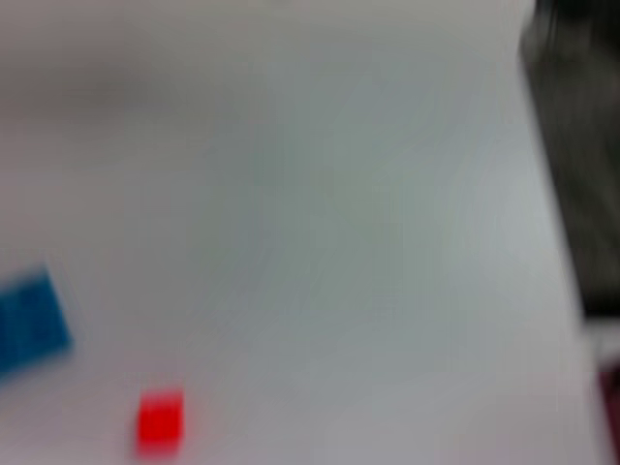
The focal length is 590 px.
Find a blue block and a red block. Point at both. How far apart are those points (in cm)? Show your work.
Blue block: pixel (29, 325), depth ~ 24.4 cm
Red block: pixel (160, 419), depth ~ 23.8 cm
Difference across the image ~ 6.6 cm
Depth difference = 24.4 - 23.8 = 0.6 cm
Distance = sqrt(difference across the image**2 + depth difference**2) = sqrt(6.6**2 + 0.6**2) = 6.6 cm
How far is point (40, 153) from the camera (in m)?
0.289
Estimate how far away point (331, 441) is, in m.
0.247
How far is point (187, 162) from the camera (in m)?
0.300
